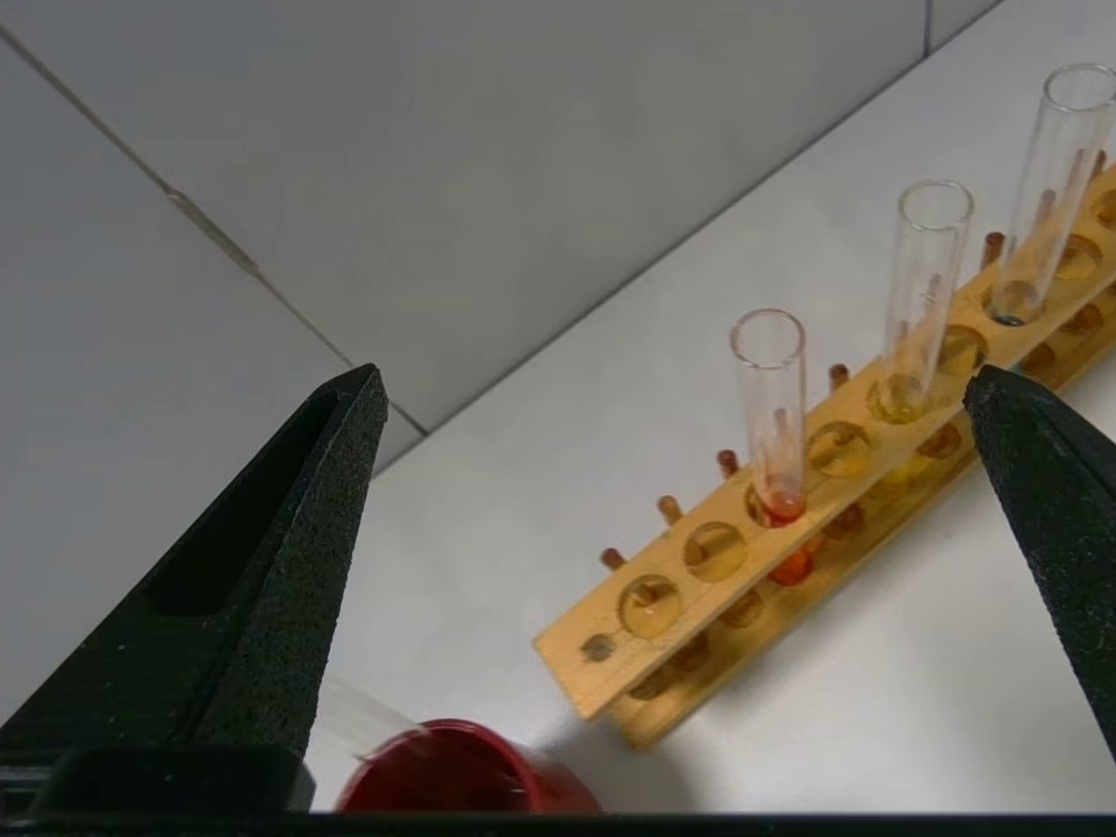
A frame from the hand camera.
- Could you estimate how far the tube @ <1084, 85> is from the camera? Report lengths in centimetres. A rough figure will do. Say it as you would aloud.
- Twenty centimetres
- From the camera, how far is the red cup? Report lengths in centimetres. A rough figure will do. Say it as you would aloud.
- Twenty-nine centimetres
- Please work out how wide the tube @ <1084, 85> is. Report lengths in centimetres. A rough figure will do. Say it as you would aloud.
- Two centimetres
